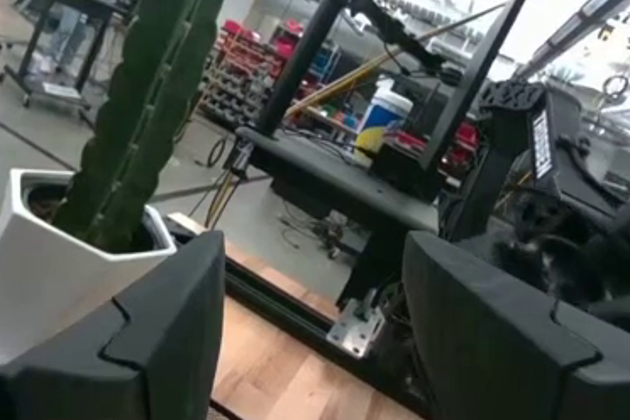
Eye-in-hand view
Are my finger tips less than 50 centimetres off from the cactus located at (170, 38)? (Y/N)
Y.
